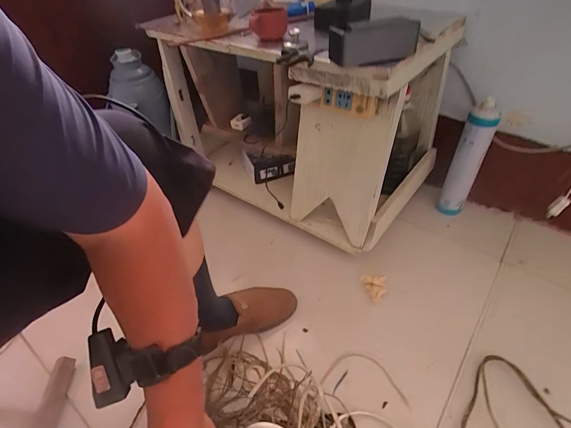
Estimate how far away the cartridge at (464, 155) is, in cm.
81.5
